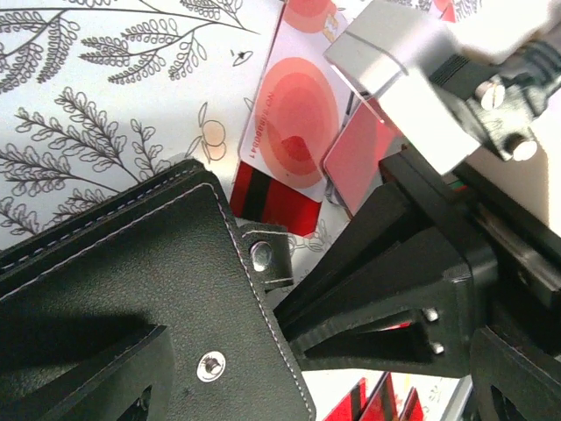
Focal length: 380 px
- how far between the surface at <185, 404> and the surface at <191, 375>
Reply in plain English.
- Estimated: 0.3 in.
- how far between the surface at <418, 149> and the surface at <112, 347>
Reply in plain English.
- Estimated: 3.4 in.
- how far between the surface at <416, 18> and the surface at <297, 46>
Reply in plain English.
- Estimated: 3.0 in.
- Camera distance of the surface at <492, 54>? Reply in plain English.
- 3.1 in.
- Could you figure out which of the surface at <297, 46> and the surface at <416, 18> is farther away? Reply in plain English.
- The surface at <297, 46>.
- Checking: how far is the surface at <418, 149> from my camera right now? Reply in plain English.
- Roughly 3.8 in.
- Check: the surface at <112, 347> nearer than 7 in to camera? Write 1 for yes and 0 for no.
- 1
- Work out how far the surface at <185, 404> is from the camera's viewpoint. Reply in plain English.
- Estimated at 4.2 in.
